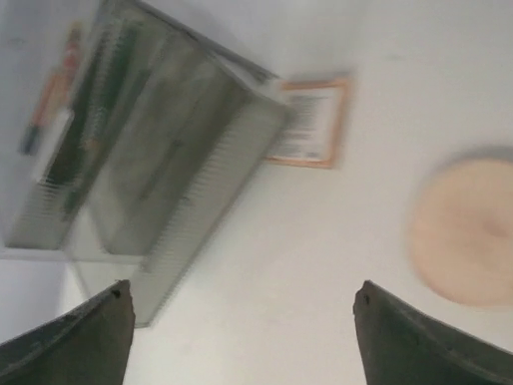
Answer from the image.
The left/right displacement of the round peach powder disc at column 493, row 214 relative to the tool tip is 144 mm to the right.
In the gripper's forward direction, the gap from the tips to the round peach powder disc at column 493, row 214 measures 86 mm.
